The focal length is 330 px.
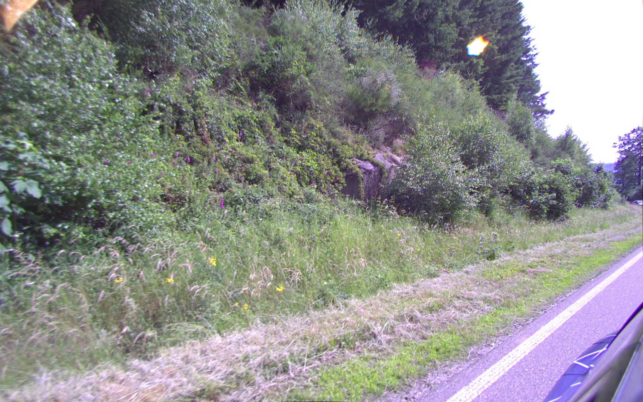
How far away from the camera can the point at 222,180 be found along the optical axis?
24.4 feet

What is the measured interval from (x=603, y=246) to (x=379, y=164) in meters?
7.67

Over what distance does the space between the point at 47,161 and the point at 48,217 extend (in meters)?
0.95

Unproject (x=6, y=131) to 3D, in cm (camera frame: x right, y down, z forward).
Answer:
(-435, -88, 465)

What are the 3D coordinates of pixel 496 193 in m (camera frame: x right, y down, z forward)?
(7.14, -0.14, 13.27)

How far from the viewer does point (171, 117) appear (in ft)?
24.4

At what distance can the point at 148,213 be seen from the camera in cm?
508

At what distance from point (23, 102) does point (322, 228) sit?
5.51 metres

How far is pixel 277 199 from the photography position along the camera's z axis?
7.80 metres

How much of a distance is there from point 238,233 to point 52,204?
2.85m

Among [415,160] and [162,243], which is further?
[415,160]

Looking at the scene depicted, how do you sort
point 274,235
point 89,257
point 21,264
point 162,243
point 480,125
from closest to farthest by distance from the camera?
point 21,264 < point 89,257 < point 162,243 < point 274,235 < point 480,125

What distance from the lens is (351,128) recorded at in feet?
39.5

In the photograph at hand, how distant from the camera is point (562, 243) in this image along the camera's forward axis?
36.9 feet

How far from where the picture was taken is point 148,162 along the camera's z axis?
526cm

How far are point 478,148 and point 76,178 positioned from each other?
1268 cm

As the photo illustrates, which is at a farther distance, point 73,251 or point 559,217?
point 559,217

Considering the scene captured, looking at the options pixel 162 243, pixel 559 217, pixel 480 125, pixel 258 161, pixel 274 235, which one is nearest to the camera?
pixel 162 243

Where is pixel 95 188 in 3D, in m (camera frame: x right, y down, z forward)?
(-2.87, -0.11, 4.31)

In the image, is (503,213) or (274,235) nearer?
(274,235)

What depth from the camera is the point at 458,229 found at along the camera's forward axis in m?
10.5

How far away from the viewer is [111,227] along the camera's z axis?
5109 mm

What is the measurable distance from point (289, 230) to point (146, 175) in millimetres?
2750
